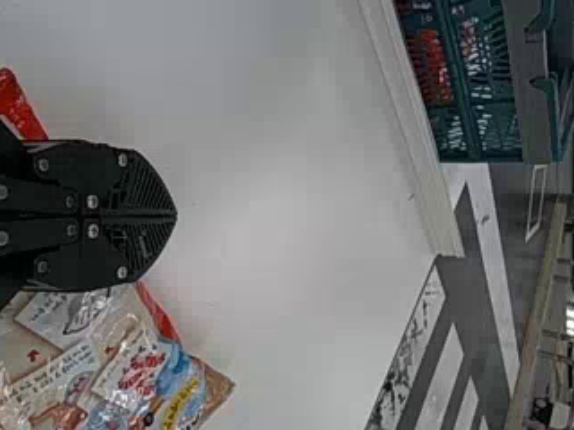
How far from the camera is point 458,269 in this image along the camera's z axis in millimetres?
3081

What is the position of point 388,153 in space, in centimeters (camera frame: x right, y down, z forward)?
(12.1, -7.4, 46.3)

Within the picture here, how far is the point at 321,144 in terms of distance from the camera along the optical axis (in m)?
0.366

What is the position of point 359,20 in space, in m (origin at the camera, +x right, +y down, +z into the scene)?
(0.073, -0.196, 0.387)

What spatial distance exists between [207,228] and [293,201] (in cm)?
9.4

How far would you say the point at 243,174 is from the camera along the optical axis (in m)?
0.294

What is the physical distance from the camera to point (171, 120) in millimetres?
245

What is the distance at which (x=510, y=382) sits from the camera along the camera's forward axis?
520.6cm

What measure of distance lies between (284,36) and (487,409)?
5.103 meters

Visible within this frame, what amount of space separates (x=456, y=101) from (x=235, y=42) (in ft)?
0.953

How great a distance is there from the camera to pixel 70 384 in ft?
0.657

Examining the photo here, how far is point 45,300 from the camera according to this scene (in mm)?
192

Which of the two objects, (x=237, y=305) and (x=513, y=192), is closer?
(x=237, y=305)

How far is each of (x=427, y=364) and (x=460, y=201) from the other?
124.0 centimetres

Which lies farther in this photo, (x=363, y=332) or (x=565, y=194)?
(x=565, y=194)

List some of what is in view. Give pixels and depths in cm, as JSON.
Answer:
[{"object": "bag", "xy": [137, 366], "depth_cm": 22.8}]

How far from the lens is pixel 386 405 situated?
2.293m

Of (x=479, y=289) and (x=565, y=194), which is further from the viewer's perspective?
(x=565, y=194)
